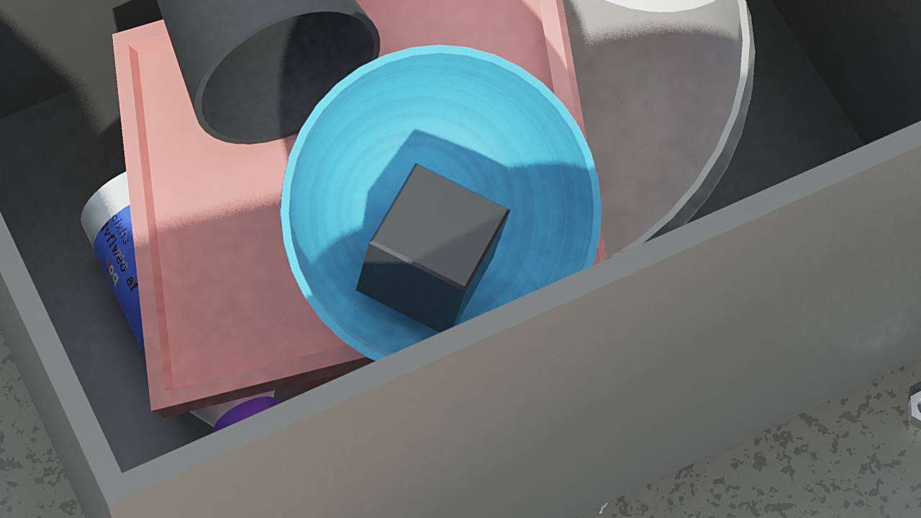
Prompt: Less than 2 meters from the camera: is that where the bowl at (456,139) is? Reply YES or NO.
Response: YES.

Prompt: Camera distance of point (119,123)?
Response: Estimated at 1.231 meters.

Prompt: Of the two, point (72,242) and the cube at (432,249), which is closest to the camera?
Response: The cube at (432,249) is closer to the camera.

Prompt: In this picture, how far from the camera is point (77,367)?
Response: It's 1.175 meters away.

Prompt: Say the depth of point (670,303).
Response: 0.993 meters from the camera.

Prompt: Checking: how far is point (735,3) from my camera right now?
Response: I'd say 1.121 meters.

